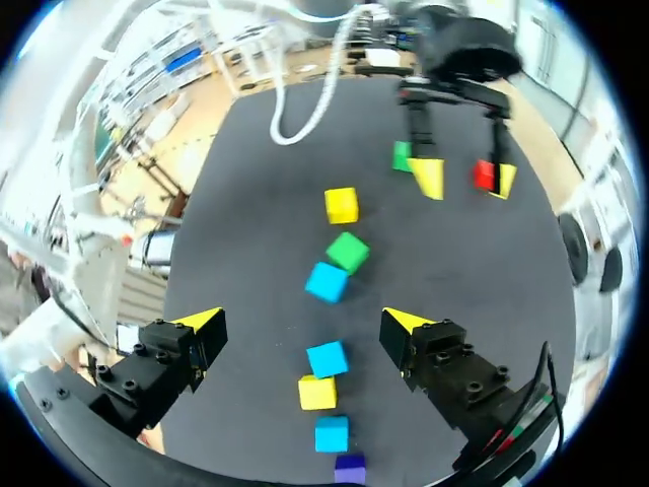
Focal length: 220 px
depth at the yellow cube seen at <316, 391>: 6 inches.
